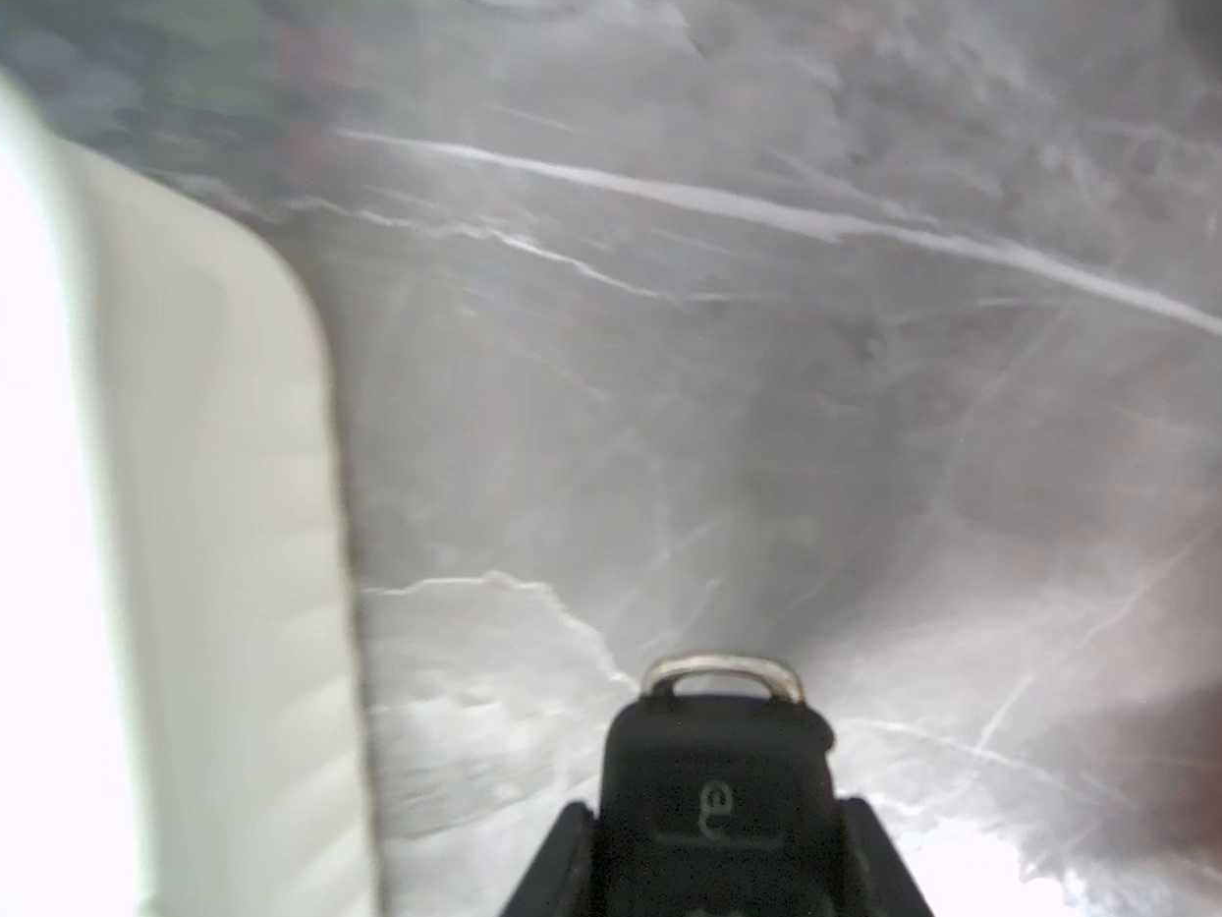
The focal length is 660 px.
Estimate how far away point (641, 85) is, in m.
0.145
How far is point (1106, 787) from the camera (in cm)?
13.2
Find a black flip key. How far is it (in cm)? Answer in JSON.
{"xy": [715, 833], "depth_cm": 7.9}
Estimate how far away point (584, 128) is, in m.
0.147
